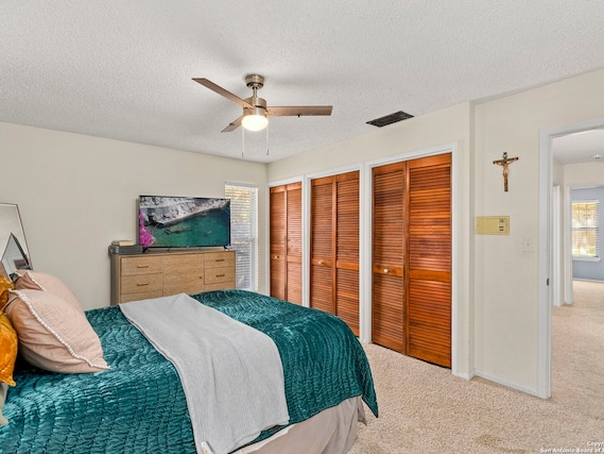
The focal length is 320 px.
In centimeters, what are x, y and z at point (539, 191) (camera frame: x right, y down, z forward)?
(187, -28, 261)

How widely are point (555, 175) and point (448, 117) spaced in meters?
3.82

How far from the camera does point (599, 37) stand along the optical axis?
1944 millimetres

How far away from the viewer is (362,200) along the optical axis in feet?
12.5

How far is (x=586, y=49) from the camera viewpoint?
6.79 feet

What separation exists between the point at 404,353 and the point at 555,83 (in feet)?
8.83

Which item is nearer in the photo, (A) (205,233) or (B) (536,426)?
(B) (536,426)

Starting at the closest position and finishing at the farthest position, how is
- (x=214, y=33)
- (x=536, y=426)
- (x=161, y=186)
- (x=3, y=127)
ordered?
1. (x=214, y=33)
2. (x=536, y=426)
3. (x=3, y=127)
4. (x=161, y=186)

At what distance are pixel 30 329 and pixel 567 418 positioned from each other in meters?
3.24

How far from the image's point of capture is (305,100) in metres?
2.77

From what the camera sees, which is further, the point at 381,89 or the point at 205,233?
the point at 205,233

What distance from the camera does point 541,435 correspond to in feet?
6.88

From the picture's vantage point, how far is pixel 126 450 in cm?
121

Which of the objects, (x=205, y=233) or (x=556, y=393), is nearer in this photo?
(x=556, y=393)

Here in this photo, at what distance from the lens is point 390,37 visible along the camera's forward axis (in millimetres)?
1896

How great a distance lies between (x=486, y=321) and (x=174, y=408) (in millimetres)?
2652

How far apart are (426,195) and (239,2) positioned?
7.82 ft

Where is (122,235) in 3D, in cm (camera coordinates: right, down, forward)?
(-226, 11, 399)

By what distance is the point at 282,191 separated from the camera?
199 inches

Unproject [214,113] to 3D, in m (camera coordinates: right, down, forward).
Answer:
(-0.83, -1.08, 3.05)

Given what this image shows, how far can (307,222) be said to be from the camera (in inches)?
180

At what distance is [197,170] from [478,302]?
3.81 metres

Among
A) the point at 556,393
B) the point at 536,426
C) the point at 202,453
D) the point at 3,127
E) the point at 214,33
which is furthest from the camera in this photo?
the point at 3,127
